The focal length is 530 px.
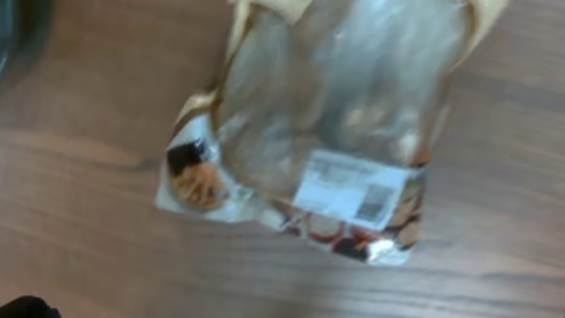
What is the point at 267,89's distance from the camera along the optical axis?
254 millimetres

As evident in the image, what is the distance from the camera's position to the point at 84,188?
341mm

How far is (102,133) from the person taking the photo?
324 mm

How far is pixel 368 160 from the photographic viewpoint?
0.823 ft

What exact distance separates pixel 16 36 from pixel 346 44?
0.169 m

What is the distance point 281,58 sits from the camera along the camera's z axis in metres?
0.248

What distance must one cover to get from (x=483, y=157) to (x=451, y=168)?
1.7 cm

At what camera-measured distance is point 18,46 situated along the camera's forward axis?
27.8 centimetres

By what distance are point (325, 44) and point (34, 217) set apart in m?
0.239

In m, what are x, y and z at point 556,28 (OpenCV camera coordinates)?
(0.129, -0.061, 0.238)

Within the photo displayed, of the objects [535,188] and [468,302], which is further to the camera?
[468,302]

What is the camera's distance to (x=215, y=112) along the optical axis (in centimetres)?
26.4

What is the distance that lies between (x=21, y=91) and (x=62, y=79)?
0.103 feet

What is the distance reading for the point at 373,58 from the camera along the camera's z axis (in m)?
0.240

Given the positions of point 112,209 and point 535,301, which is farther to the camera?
point 112,209

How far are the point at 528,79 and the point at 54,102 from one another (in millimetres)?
271

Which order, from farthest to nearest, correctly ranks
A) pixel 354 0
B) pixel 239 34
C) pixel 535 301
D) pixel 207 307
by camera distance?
1. pixel 207 307
2. pixel 535 301
3. pixel 239 34
4. pixel 354 0

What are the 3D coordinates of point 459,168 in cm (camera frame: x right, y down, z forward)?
(9.3, 0.5, 27.2)

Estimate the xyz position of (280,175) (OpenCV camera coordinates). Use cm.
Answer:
(-0.1, 0.8, 25.7)

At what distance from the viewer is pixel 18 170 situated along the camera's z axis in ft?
1.151

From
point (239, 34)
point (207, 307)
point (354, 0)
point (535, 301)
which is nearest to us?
point (354, 0)

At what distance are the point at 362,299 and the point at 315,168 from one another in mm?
105

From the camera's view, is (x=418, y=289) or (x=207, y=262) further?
(x=207, y=262)
